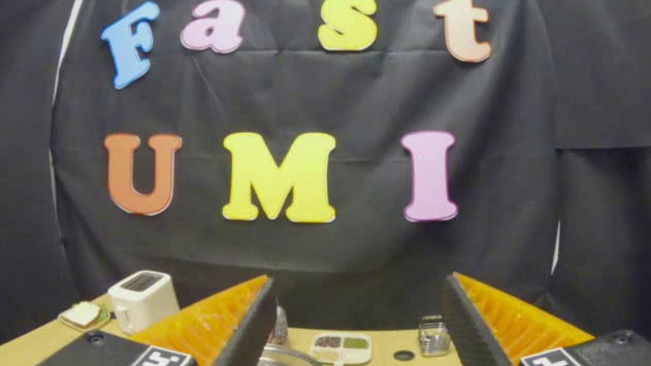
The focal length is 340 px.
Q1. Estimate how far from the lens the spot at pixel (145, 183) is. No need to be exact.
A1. 1.05 m or so.

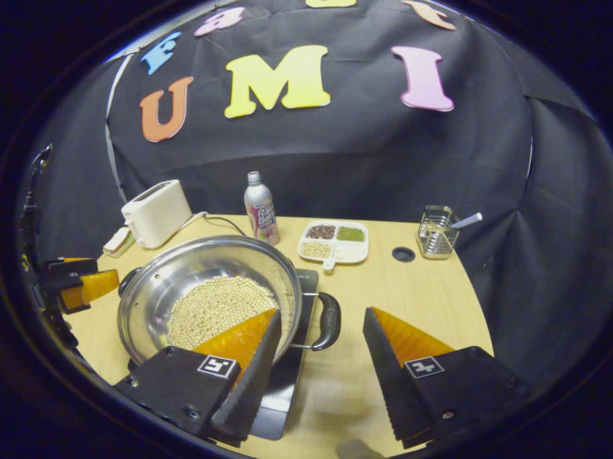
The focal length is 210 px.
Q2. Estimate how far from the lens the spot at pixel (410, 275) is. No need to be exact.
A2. 0.36 m or so.

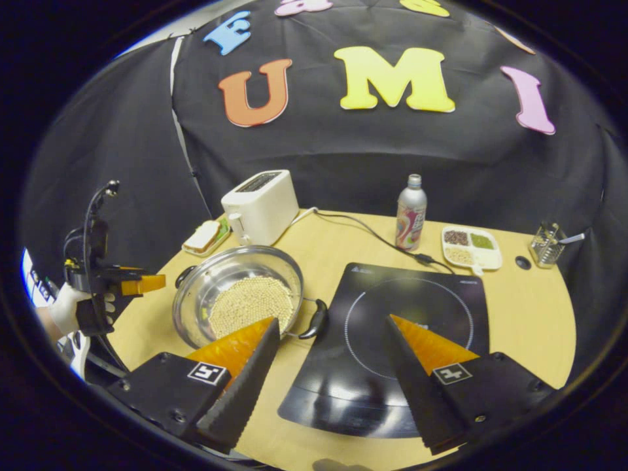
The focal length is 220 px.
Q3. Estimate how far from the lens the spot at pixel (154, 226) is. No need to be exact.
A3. 0.69 m or so.

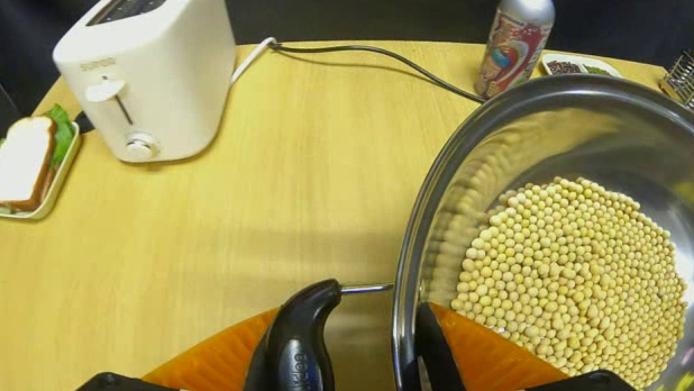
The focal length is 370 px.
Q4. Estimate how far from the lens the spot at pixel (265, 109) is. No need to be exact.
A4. 0.37 m or so.

